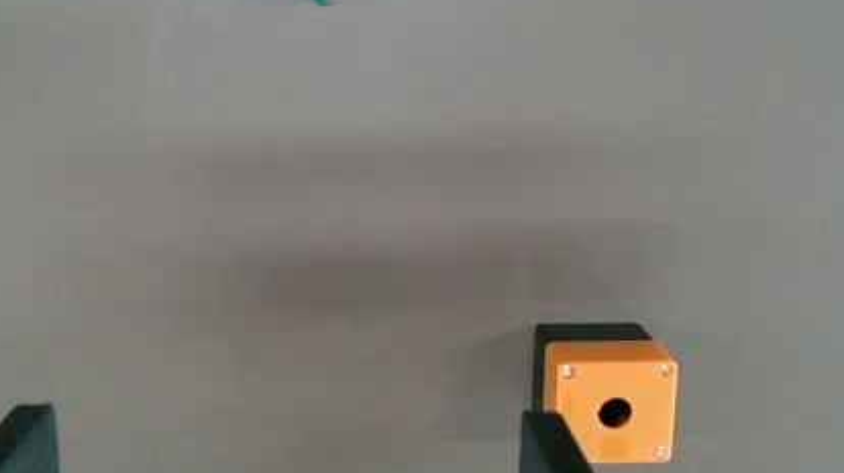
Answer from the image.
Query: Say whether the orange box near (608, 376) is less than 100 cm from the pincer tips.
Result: Yes.
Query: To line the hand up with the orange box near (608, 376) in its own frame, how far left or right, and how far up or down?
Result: Right by 18.1 cm / down by 13.0 cm.
